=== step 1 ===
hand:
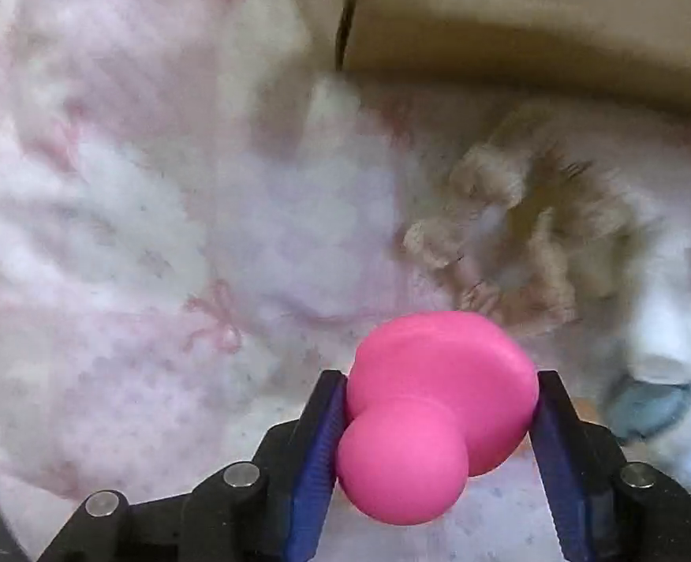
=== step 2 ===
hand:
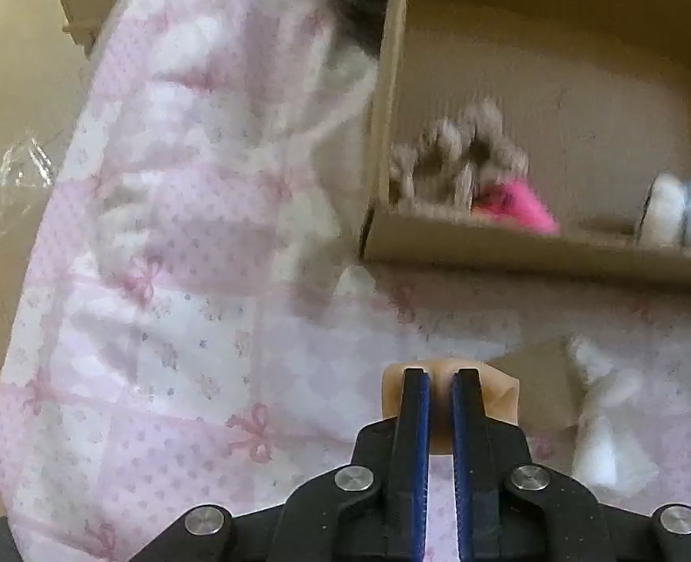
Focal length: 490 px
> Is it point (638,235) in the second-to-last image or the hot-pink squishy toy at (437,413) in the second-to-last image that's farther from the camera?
point (638,235) in the second-to-last image
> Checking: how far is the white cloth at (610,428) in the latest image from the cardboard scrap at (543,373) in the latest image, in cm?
4.0
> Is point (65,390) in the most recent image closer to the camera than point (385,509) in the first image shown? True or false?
False
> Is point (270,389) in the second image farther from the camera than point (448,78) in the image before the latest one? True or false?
True
